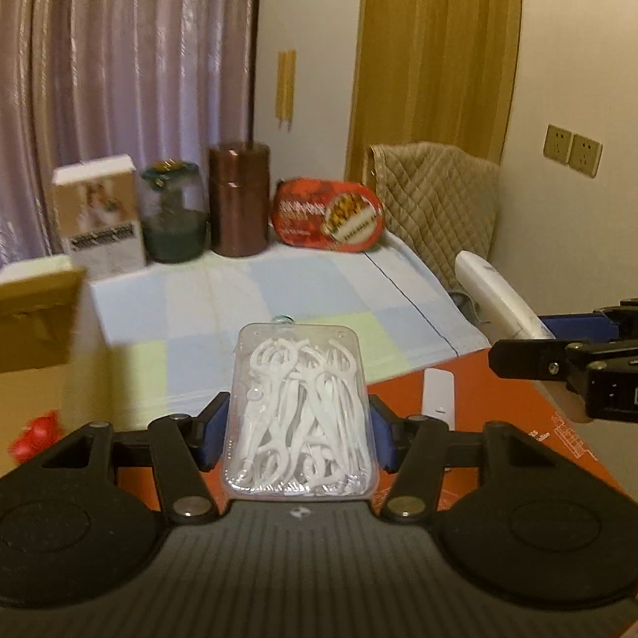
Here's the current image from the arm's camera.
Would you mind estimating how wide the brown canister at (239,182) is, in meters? around 0.11 meters
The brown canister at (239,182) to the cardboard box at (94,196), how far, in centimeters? around 24 centimeters
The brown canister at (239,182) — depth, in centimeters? around 58 centimeters
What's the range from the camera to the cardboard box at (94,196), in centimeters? around 48 centimeters
